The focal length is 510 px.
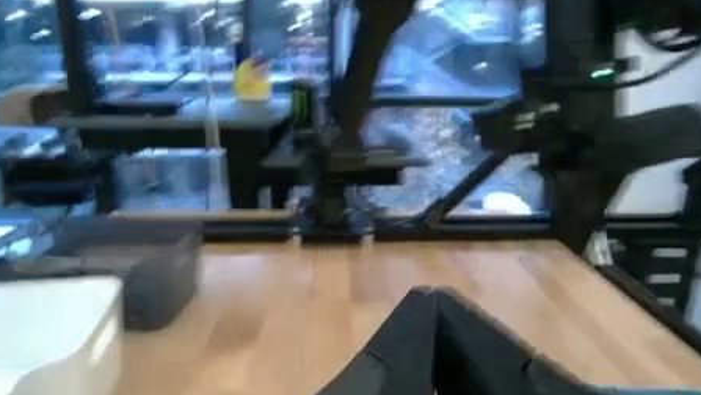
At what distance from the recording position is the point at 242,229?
2.501 ft

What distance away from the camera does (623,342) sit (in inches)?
18.69

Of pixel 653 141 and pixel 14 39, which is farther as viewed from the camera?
pixel 14 39

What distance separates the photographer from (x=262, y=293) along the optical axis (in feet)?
1.914

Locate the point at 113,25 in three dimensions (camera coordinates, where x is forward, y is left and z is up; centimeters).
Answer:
(288.9, 130.1, 94.5)

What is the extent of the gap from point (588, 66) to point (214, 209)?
825 mm

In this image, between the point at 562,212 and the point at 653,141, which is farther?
the point at 562,212

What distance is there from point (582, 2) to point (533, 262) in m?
0.402

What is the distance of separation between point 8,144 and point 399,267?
163.1 centimetres

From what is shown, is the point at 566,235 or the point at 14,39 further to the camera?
the point at 14,39

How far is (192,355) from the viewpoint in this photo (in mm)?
459

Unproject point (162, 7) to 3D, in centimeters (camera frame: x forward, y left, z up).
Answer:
(288.2, 103.2, 104.8)

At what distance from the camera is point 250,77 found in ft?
4.416

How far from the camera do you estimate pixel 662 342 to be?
18.70 inches

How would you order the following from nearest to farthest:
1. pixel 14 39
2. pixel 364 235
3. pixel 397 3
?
1. pixel 397 3
2. pixel 364 235
3. pixel 14 39

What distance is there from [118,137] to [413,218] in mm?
642

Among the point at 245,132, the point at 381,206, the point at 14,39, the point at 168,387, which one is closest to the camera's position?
the point at 168,387

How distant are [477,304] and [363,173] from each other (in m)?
0.281

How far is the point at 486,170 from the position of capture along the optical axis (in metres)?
0.742

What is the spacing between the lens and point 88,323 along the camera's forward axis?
430mm

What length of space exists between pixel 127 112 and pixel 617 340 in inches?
38.64

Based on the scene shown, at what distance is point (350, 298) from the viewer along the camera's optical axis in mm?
573

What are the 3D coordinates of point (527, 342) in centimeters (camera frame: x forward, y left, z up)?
(47.5, -17.1, -14.0)
